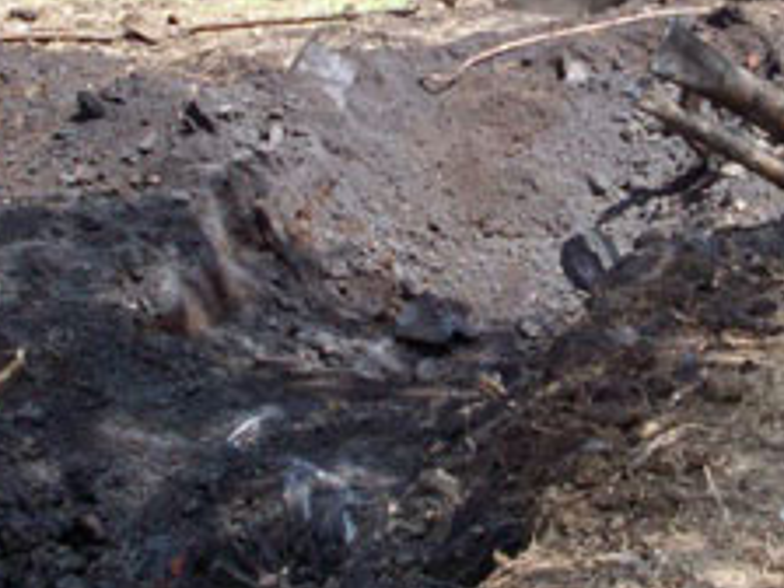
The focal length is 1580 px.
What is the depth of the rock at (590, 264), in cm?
580.1
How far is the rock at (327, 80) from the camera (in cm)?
662.5
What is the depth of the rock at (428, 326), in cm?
520.7
